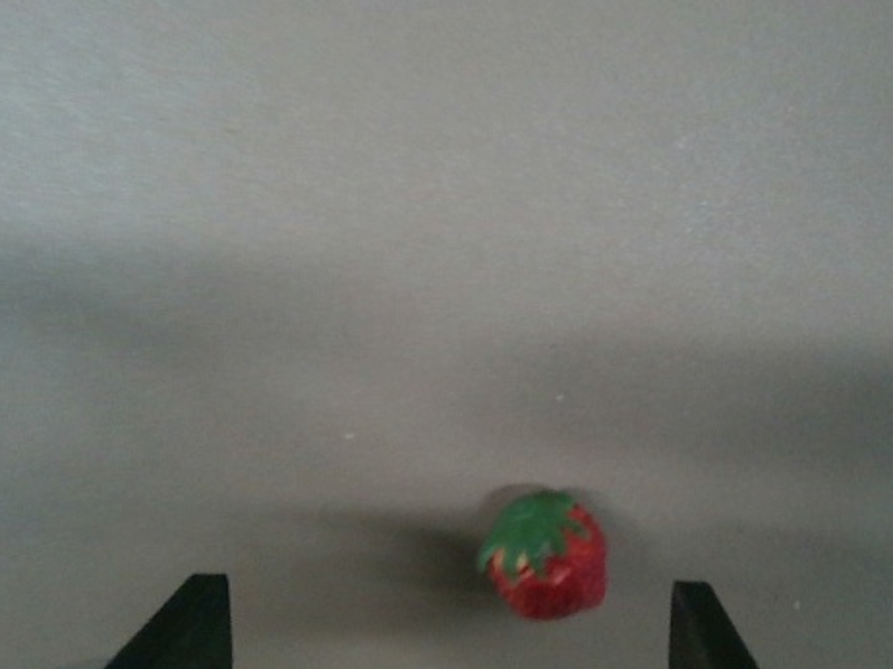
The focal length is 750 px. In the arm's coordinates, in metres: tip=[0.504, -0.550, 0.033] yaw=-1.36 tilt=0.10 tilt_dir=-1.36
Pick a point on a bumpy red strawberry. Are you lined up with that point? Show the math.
Bumpy red strawberry: at (542, 553)
Where the gripper would land: (446, 554)
Error right in the picture ≈ 0.023 m
Error up in the picture ≈ 0.006 m
Picture right, in the arm's axes = (cos(yaw), sin(yaw)) = (cos(-1.36), sin(-1.36)) = (0.209, -0.978)
Picture up, in the arm's axes = (-sin(yaw), cos(yaw)) = (0.978, 0.209)
Move = error right × picture right + error up × picture up = 0.023 × (0.209, -0.978) + 0.006 × (0.978, 0.209) = (0.011, -0.021) m
Target = tip + move = (0.504, -0.550) + (0.011, -0.021) = (0.515, -0.571) m
Distance to move = √(0.011² + (-0.021)²) = 0.024 m
Lined up (within 0.02 m)? 0.024 ≥ 0.02, so no
